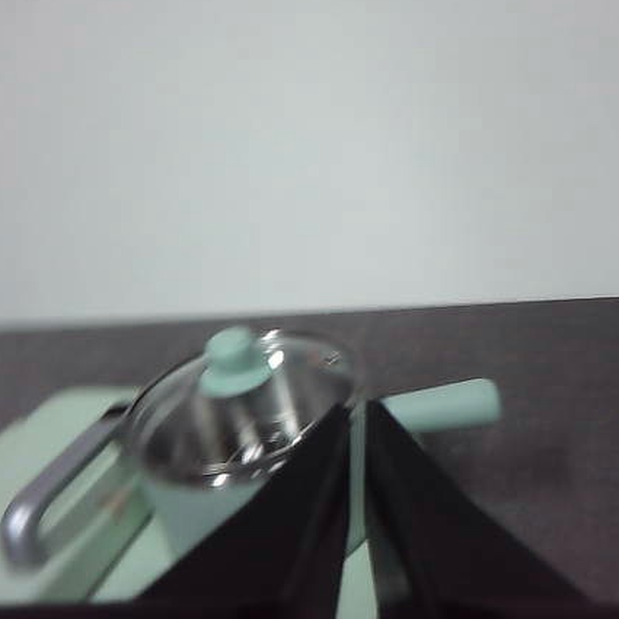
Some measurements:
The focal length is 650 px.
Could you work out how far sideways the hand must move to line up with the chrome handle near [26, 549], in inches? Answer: Left 7.6 in
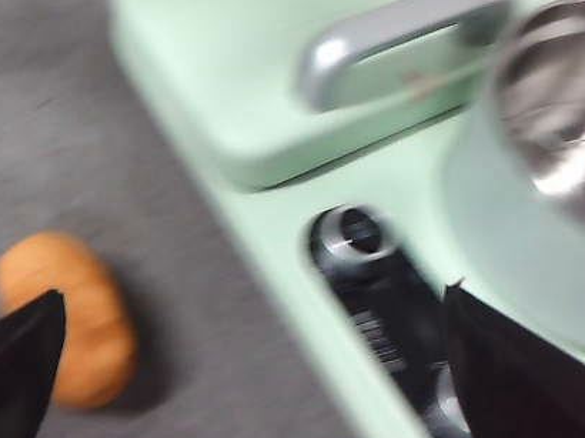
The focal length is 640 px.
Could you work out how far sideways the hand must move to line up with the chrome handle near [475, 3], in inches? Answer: Right 4.5 in
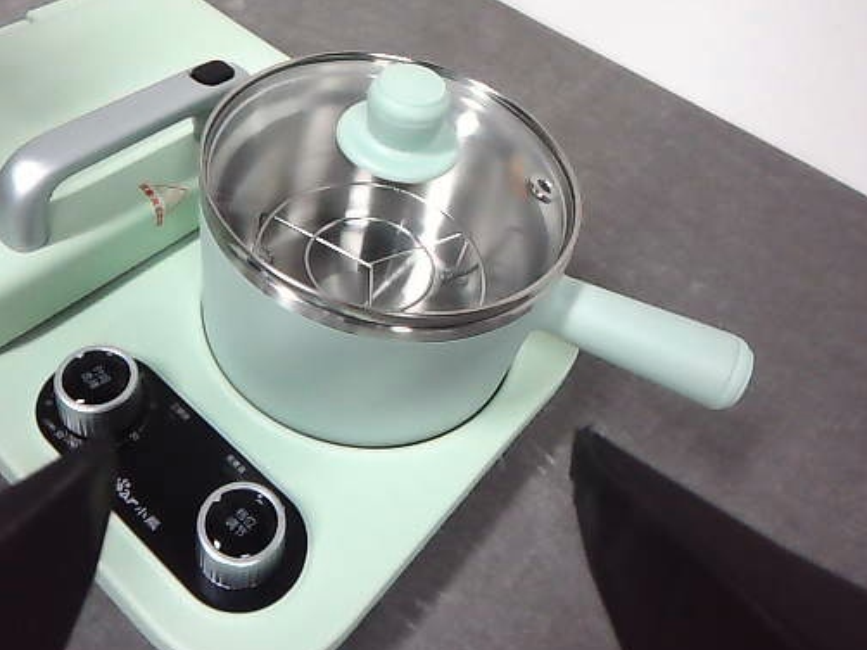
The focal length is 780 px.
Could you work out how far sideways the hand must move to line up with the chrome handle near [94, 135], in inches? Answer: Left 4.2 in
